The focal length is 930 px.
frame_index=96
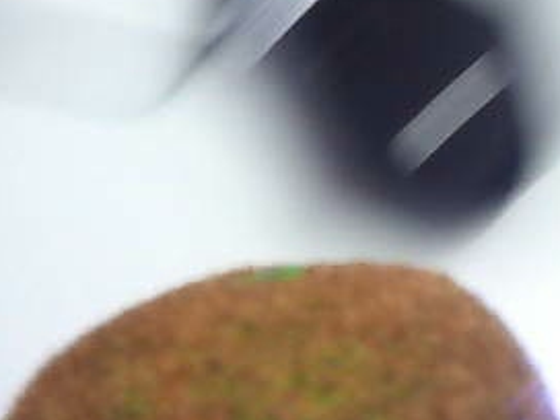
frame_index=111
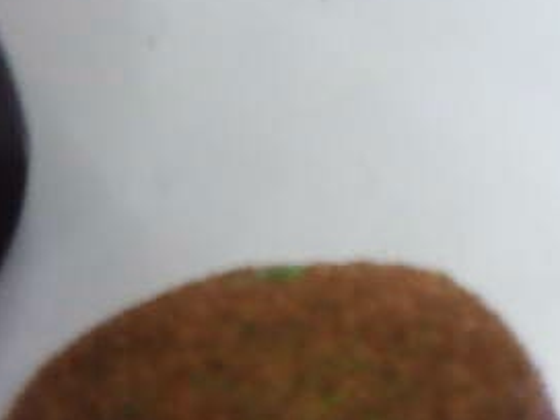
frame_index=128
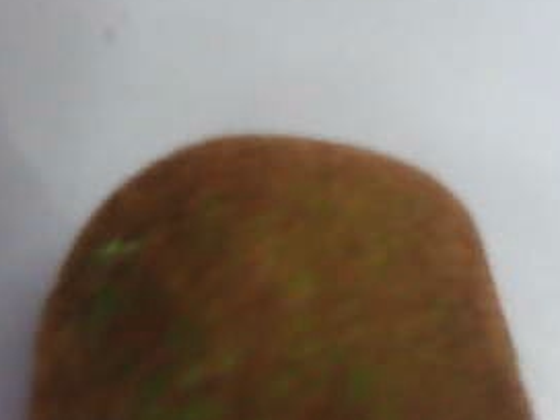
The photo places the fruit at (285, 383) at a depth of 9.0 cm.
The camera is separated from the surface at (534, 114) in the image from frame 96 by 23.6 cm.
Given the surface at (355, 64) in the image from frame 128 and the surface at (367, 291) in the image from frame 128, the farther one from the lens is the surface at (355, 64) in the image from frame 128.
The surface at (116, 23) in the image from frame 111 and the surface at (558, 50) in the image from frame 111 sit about 8.8 cm from each other.
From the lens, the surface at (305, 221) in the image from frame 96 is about 26.9 cm away.
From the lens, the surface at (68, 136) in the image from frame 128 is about 15.7 cm away.
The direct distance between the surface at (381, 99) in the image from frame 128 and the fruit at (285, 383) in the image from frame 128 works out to 7.7 cm.
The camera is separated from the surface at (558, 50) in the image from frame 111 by 18.2 cm.
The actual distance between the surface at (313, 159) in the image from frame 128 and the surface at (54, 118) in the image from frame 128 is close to 6.8 cm.
